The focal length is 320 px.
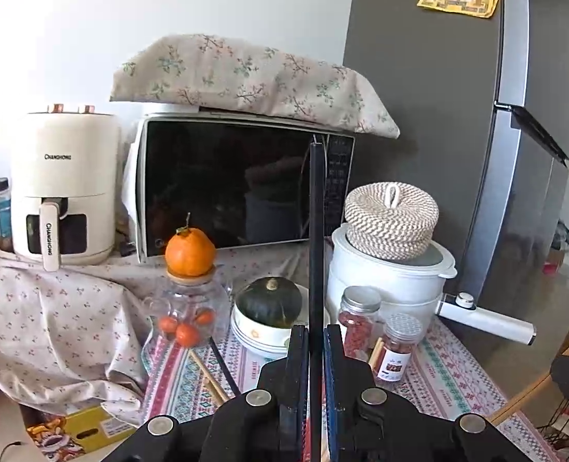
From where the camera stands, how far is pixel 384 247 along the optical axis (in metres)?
0.474

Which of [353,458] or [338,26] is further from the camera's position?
[338,26]

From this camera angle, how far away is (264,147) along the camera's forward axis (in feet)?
1.953

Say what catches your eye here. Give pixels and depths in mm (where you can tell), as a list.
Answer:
- fridge (481,110): 578 mm
- air fryer (62,193): 465 mm
- microwave (233,183): 592 mm
- bowl (259,333): 475 mm
- black chopstick (316,235)

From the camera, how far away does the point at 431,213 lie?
48.6cm

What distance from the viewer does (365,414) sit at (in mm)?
66

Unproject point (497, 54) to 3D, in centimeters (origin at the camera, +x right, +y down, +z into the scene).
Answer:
(46.0, -41.2, 51.0)

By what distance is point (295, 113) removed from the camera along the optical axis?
1.908 ft

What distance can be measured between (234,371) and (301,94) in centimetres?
51.0

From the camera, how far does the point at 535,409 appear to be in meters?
0.702

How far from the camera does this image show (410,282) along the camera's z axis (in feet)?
1.552

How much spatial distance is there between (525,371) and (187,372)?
4.061ft

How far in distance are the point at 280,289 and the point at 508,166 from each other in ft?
1.754

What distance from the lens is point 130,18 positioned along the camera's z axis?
626 millimetres

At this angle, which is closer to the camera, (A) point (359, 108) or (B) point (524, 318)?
(A) point (359, 108)

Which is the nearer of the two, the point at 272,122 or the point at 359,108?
the point at 272,122

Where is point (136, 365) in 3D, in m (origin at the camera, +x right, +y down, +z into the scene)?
(-0.306, 0.264, 0.553)

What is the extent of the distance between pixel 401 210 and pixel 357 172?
1.520 feet
